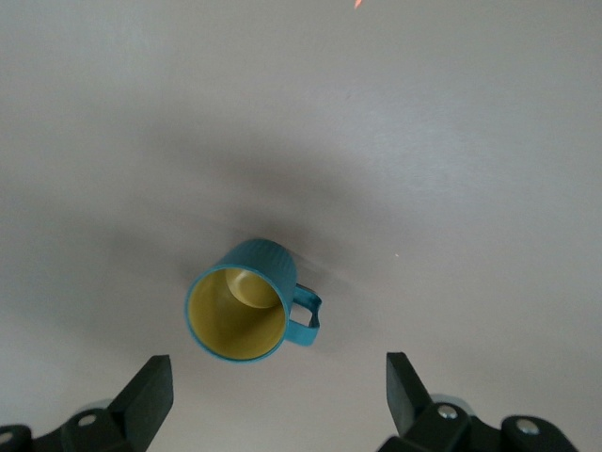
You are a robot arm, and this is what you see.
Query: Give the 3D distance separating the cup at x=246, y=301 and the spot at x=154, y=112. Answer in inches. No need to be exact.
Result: 8in.
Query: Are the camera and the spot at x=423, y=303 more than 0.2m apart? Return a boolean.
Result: True
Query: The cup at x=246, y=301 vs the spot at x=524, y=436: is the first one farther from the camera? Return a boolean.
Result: True
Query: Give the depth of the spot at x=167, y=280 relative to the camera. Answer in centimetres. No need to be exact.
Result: 38cm.
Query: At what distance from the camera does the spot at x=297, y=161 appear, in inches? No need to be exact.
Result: 13in.
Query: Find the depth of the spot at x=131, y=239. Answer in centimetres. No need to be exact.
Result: 38cm.
